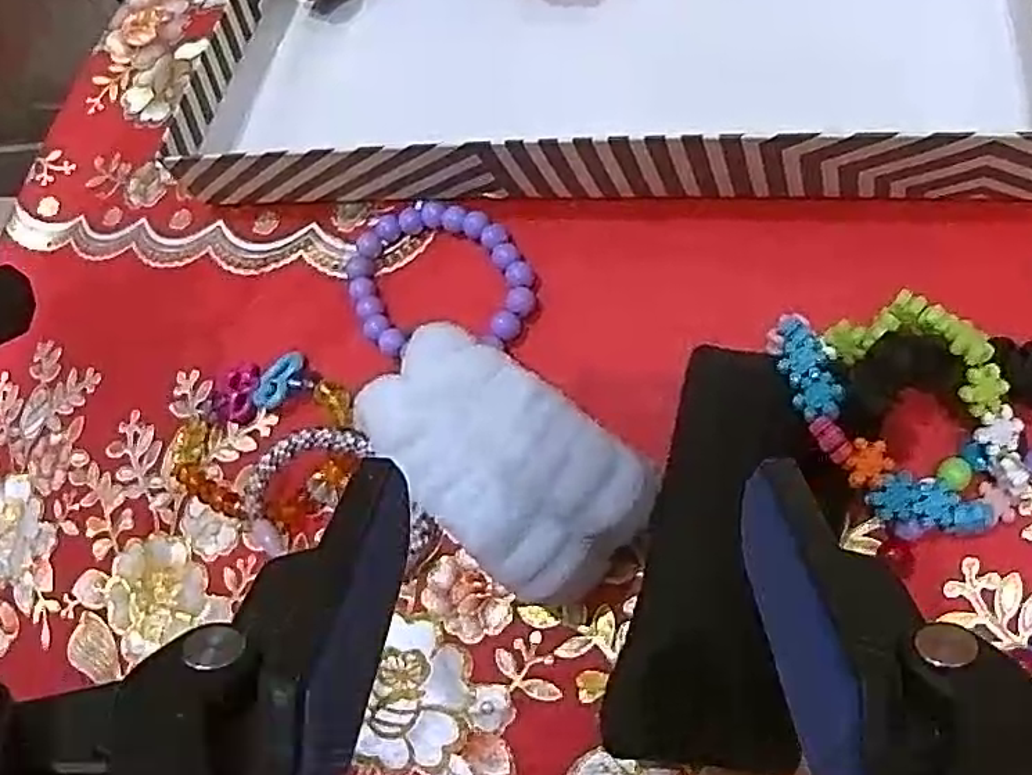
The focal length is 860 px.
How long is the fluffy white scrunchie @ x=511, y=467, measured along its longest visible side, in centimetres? 7.9 centimetres
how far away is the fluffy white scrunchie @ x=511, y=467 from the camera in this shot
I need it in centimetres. 21.1 centimetres
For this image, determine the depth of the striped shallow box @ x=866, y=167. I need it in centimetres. 23.9 centimetres
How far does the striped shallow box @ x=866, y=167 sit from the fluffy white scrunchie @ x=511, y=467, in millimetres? 132 millimetres
